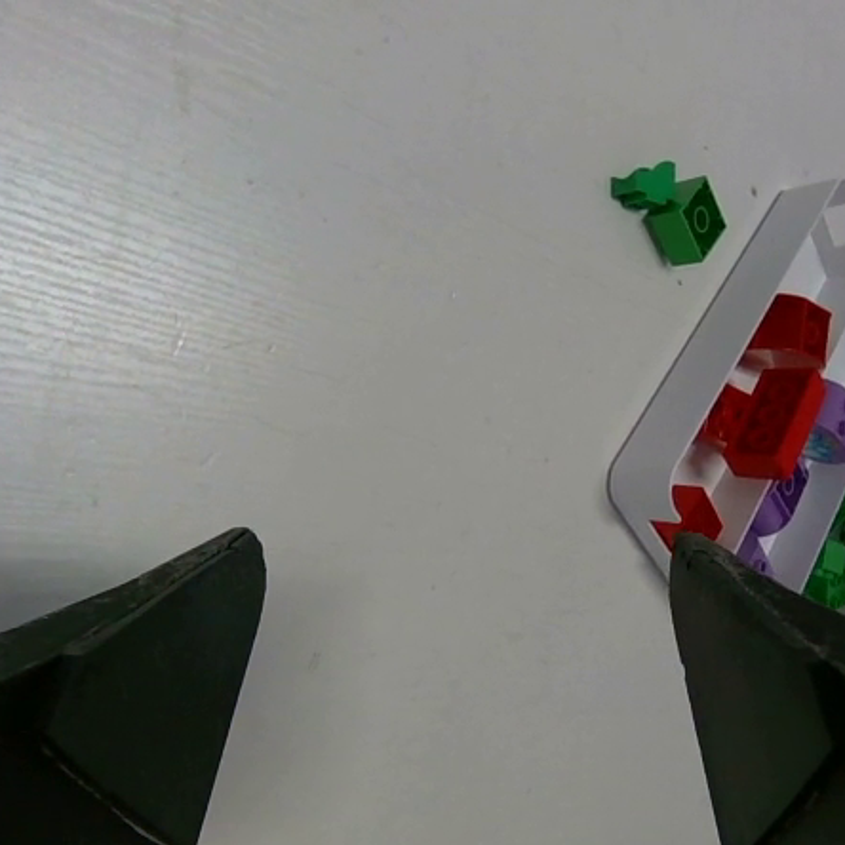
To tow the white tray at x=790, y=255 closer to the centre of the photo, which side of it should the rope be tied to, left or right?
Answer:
left
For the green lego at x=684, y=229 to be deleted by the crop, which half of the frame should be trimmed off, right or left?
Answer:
right
